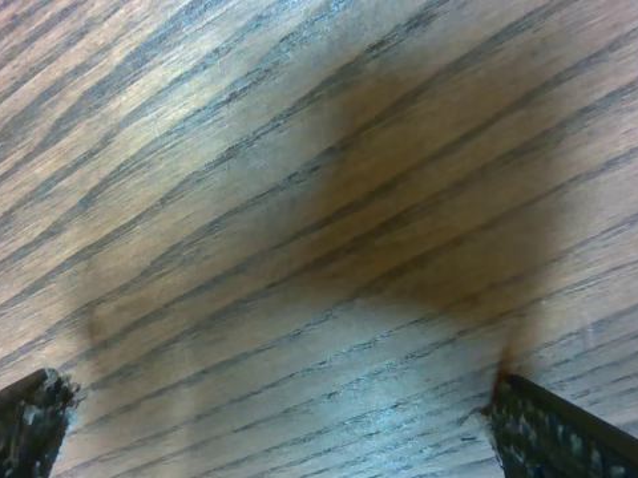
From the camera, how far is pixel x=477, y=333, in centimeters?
9.7

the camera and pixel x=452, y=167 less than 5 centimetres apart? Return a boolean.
False

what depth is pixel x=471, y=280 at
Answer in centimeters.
9.3

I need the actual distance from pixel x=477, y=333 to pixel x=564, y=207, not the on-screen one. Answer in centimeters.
3.1

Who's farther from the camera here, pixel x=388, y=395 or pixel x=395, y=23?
pixel x=388, y=395

